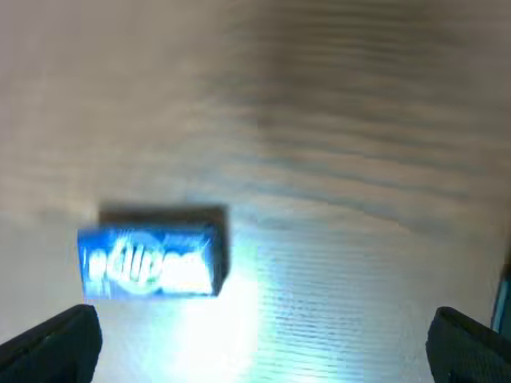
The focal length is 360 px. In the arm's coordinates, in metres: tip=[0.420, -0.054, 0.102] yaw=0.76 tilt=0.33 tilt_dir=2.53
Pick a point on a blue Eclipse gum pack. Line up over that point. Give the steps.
Blue Eclipse gum pack: pixel (153, 262)
Where the gripper would land: (271, 232)
Offset right in the image ≈ -0.062 m
Offset up in the image ≈ -0.013 m
Image right, in the arm's axes = (cos(yaw), sin(yaw)) = (cos(0.76), sin(0.76)) = (0.725, 0.689)
Image up, in the arm's axes = (-sin(yaw), cos(yaw)) = (-0.689, 0.725)
Move = offset right × image right + offset up × image up = -0.062 × (0.725, 0.689) + (-0.013) × (-0.689, 0.725) = (-0.036, -0.052) m
Goal = tip + move = (0.420, -0.054) + (-0.036, -0.052) = (0.384, -0.106) m
Distance to move = √((-0.036)² + (-0.052)²) = 0.063 m
Lined up to begin with (within 0.02 m)? 0.063 ≥ 0.02, so no
